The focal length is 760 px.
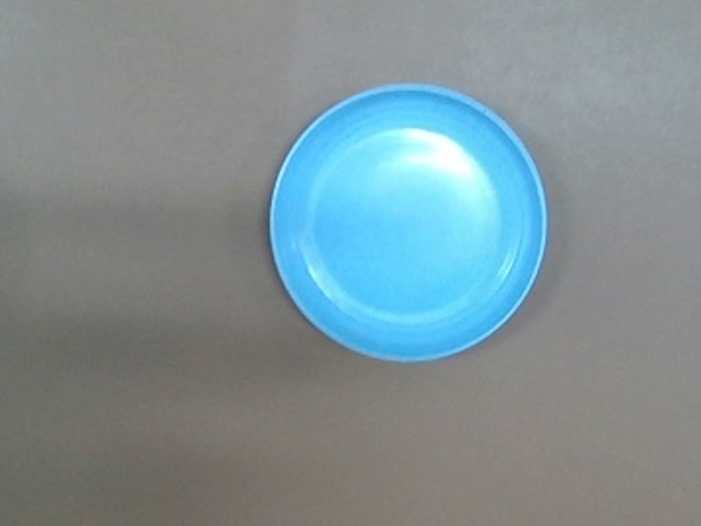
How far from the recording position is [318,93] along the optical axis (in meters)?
0.558

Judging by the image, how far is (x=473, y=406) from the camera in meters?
0.584

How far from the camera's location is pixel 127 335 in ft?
1.977

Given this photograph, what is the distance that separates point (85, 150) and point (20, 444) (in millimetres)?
243

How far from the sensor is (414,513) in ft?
1.981

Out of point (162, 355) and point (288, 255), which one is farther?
point (162, 355)

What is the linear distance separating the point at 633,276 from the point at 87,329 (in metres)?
0.419

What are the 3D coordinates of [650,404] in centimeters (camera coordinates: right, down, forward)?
(23.4, 11.0, 57.0)

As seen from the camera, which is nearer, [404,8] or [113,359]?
[404,8]

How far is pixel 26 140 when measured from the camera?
0.585 m

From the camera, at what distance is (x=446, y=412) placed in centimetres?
58.7

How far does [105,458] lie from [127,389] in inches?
2.46

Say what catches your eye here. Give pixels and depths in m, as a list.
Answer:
- blue plate (408, 221): 0.562 m

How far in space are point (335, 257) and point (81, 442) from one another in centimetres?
25.7

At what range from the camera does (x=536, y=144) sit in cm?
54.8

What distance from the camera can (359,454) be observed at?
60.0 centimetres

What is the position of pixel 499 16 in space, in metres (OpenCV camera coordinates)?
(0.105, -0.172, 0.537)
